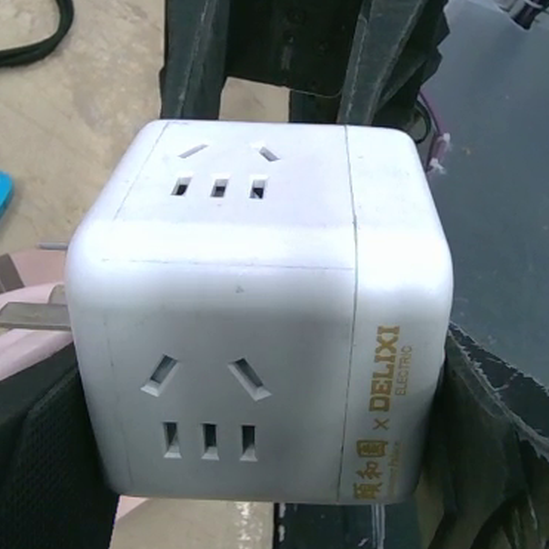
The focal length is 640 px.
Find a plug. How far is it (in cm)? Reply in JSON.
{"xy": [259, 264], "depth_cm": 9.0}
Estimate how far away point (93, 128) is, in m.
0.47
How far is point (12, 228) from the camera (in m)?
0.40
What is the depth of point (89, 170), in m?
0.45
